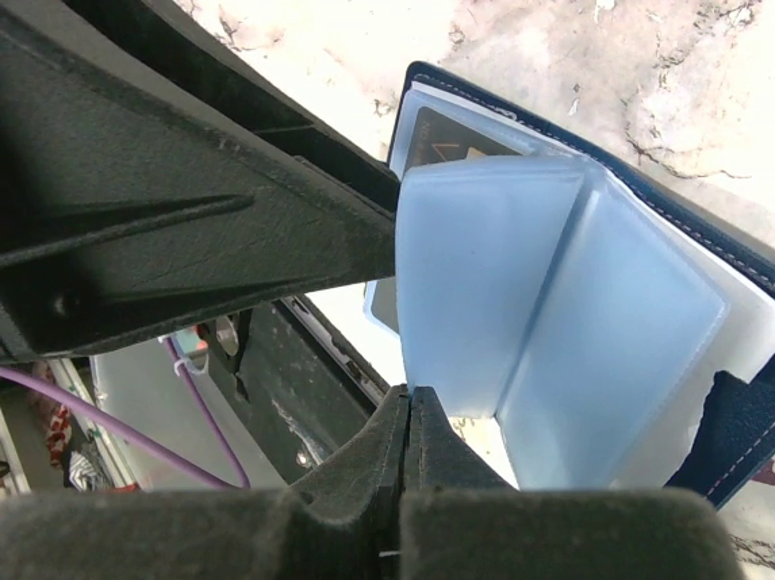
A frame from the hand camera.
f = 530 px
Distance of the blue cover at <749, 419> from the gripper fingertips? 82 mm
